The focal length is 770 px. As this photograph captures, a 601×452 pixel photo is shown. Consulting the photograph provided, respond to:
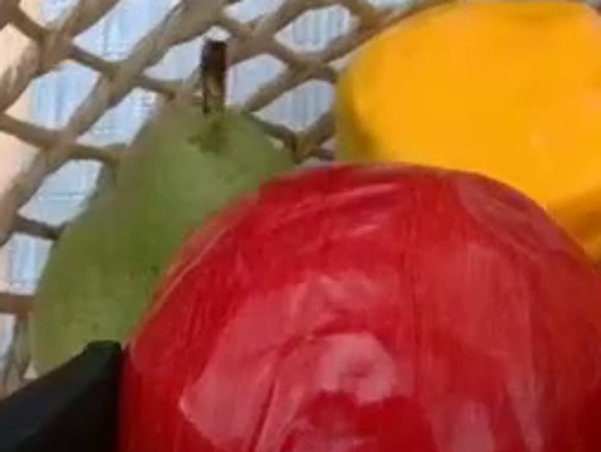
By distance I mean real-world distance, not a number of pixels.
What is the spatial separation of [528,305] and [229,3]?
128mm

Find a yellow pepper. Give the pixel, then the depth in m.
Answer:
(507, 93), 0.174 m

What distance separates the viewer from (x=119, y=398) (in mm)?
97

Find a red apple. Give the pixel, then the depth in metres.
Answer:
(374, 403), 0.081 metres

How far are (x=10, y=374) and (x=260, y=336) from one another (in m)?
0.135

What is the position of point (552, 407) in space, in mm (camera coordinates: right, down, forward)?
(28, 20, 85)

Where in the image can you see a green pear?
(150, 212)

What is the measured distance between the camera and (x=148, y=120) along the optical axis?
0.205 meters

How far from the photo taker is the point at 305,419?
3.18 inches

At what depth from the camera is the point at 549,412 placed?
0.084 metres

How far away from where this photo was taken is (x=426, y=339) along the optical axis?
8.4 cm

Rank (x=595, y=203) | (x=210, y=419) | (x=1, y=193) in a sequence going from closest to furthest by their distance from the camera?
(x=210, y=419), (x=595, y=203), (x=1, y=193)

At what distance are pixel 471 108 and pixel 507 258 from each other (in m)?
0.088

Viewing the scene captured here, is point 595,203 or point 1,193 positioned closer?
point 595,203

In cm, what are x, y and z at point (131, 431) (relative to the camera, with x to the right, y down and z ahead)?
(-2.0, 2.5, 9.3)

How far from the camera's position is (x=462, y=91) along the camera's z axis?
176 mm

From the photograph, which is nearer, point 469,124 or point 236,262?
point 236,262

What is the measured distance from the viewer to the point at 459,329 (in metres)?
0.085

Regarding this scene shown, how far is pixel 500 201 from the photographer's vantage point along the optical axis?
0.101 meters
